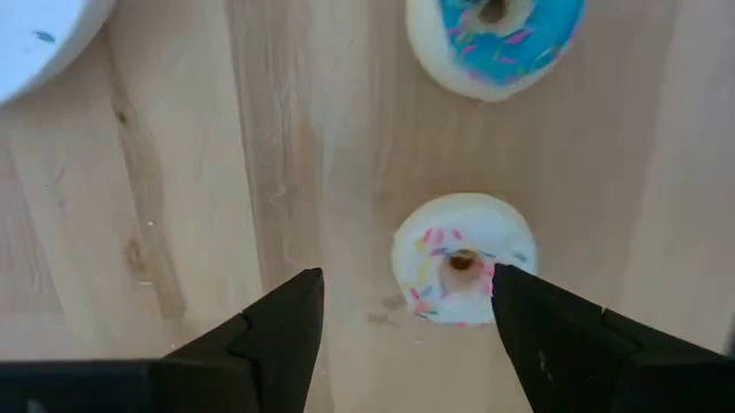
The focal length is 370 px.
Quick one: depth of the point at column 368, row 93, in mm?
135 mm from the camera.
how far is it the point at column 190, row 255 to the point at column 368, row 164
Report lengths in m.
0.090 m or so.
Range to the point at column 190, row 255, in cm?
About 16.4 cm from the camera.
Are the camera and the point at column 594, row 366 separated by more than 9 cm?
No
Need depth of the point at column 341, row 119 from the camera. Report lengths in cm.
13.9 cm from the camera.
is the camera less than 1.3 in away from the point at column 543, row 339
No
